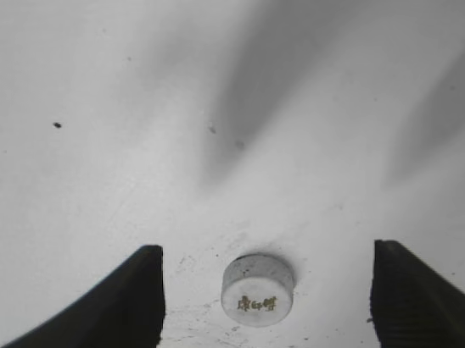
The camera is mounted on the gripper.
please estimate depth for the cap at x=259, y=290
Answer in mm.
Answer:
163
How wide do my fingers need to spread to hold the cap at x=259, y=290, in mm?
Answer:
29
